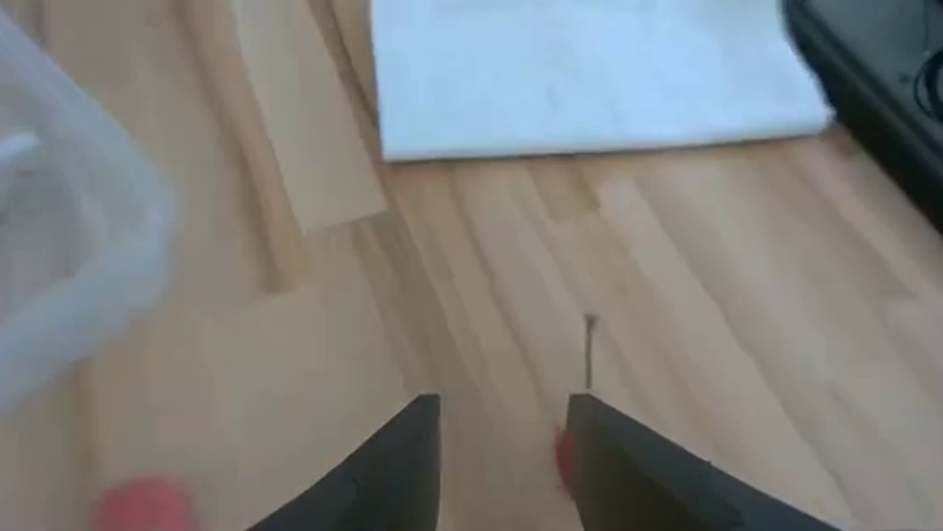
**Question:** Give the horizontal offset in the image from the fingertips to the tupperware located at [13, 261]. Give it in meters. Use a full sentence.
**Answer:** The TCP must translate sideways to align with the tupperware located at [13, 261], by 0.20 meters to the left.

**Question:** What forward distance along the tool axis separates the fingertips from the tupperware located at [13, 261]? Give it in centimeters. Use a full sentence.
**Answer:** In the gripper's forward direction, the gap from the tips to the tupperware located at [13, 261] measures 13 centimeters.

